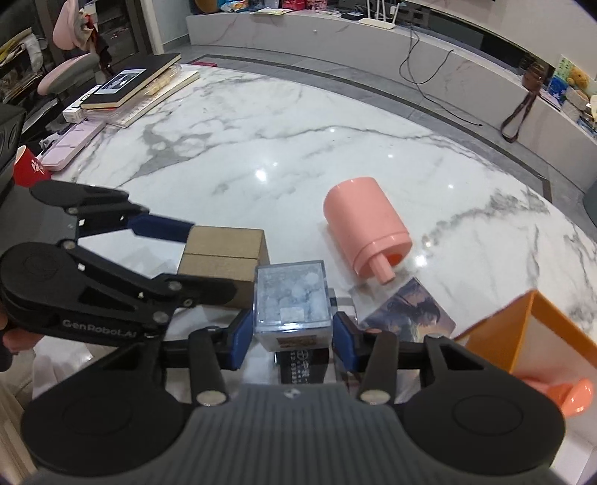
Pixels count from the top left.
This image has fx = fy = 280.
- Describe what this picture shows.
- Black gripper jaws with blue tips reach over a white marble-patterned table holding a clear-topped box, a brown box, a pink container, a picture card and an orange-edged box, with books and a pink chair in the background.
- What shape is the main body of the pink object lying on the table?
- Its main body is a cylinder.
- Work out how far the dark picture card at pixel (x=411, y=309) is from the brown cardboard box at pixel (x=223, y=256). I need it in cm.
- That's roughly 14.2 centimeters.
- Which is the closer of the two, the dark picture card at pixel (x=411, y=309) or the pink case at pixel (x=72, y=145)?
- Going with the dark picture card.
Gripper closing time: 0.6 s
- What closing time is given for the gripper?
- 0.6 s
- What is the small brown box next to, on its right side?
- It is next to a small clear-topped box.
